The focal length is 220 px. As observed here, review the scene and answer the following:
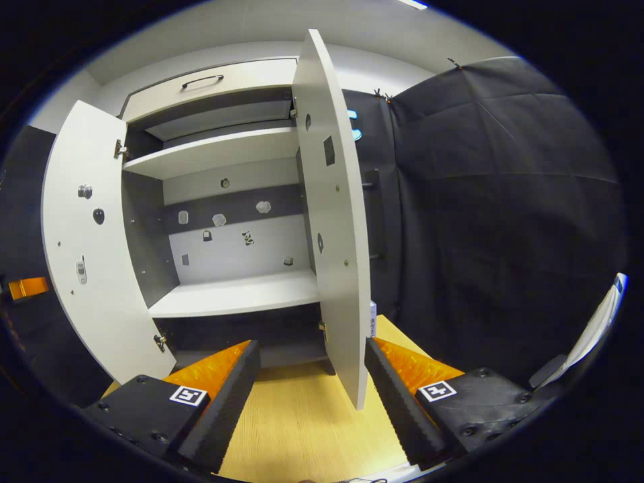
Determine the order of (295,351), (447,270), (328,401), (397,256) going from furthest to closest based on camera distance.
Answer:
(397,256), (447,270), (295,351), (328,401)

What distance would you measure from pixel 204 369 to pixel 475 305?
947 mm

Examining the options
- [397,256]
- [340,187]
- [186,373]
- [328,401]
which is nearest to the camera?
[186,373]

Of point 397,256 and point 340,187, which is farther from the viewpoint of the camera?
point 397,256

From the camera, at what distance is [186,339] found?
1.884 feet

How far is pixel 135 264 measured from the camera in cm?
41.0

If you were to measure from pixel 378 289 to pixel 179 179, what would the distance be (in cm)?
103.6

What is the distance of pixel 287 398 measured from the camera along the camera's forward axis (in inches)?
17.59

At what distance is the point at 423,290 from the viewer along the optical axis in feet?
3.112

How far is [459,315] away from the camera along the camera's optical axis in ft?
2.464

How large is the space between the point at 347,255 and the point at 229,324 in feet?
2.258

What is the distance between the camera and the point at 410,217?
0.968m

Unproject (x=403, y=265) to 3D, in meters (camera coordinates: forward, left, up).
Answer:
(1.041, -0.421, -0.140)

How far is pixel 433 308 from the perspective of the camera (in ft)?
2.922

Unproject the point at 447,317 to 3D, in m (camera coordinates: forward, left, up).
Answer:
(0.814, -0.587, -0.392)

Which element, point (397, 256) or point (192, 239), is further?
point (397, 256)

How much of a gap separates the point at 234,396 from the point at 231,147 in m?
0.579

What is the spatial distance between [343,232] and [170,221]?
0.677 metres

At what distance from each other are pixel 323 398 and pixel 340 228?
54.5 centimetres

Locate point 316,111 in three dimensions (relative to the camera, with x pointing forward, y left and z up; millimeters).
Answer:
(253, 4, 212)

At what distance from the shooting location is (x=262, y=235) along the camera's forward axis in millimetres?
698

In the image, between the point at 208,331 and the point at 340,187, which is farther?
the point at 208,331

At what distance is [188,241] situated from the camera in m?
0.645
